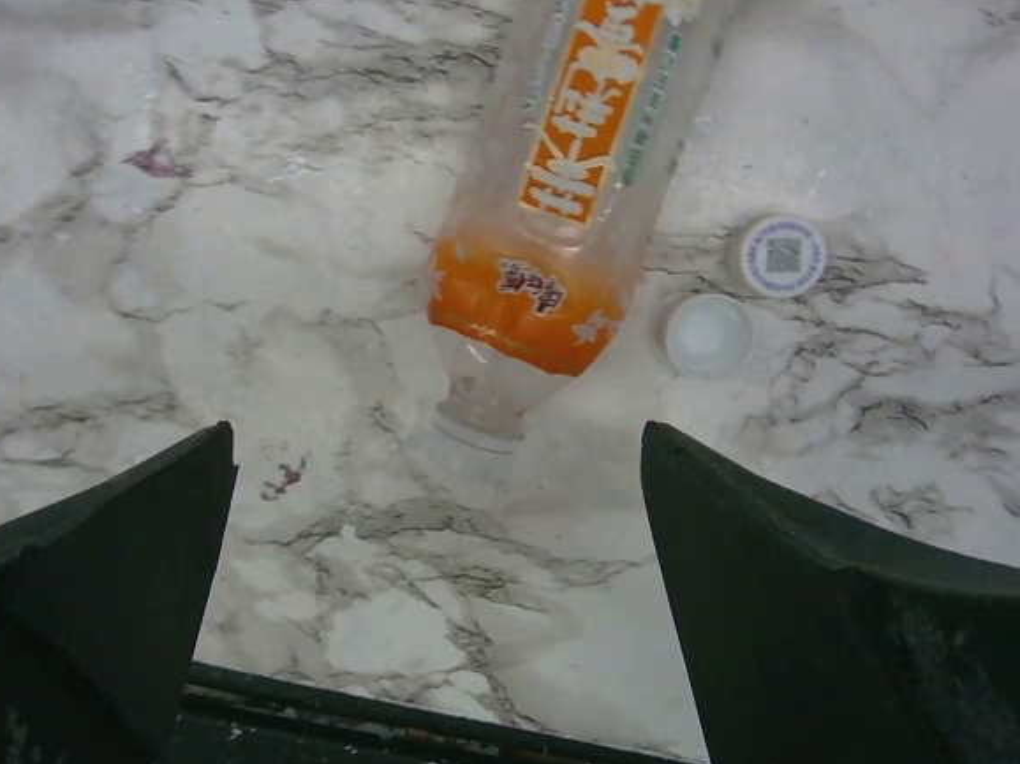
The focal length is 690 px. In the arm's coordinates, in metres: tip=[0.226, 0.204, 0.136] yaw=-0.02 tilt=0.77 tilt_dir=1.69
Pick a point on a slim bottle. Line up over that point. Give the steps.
Slim bottle: pixel (603, 74)
Where the gripper would land: (475, 391)
Error right in the image ≈ 0.038 m
Error up in the image ≈ 0.091 m
Image right, in the arm's axes = (cos(yaw), sin(yaw)) = (cos(-0.02), sin(-0.02)) = (1.000, -0.020)
Image up, in the arm's axes = (-sin(yaw), cos(yaw)) = (0.020, 1.000)
Move = error right × image right + error up × image up = 0.038 × (1.000, -0.020) + 0.091 × (0.020, 1.000) = (0.040, 0.090) m
Target = tip + move = (0.226, 0.204) + (0.040, 0.090) = (0.266, 0.294) m
Distance to move = √(0.040² + 0.090²) = 0.098 m
Lined up before moving (within 0.02 m)? 0.098 ≥ 0.02, so no
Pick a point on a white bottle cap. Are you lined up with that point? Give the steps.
White bottle cap: pixel (779, 259)
Where the gripper would land: (475, 391)
Error right in the image ≈ 0.101 m
Error up in the image ≈ 0.041 m
Image right, in the arm's axes = (cos(yaw), sin(yaw)) = (cos(-0.02), sin(-0.02)) = (1.000, -0.020)
Image up, in the arm's axes = (-sin(yaw), cos(yaw)) = (0.020, 1.000)
Move = error right × image right + error up × image up = 0.101 × (1.000, -0.020) + 0.041 × (0.020, 1.000) = (0.102, 0.039) m
Target = tip + move = (0.226, 0.204) + (0.102, 0.039) = (0.328, 0.243) m
Distance to move = √(0.102² + 0.039²) = 0.109 m
Lined up (within 0.02 m)? 0.109 ≥ 0.02, so no
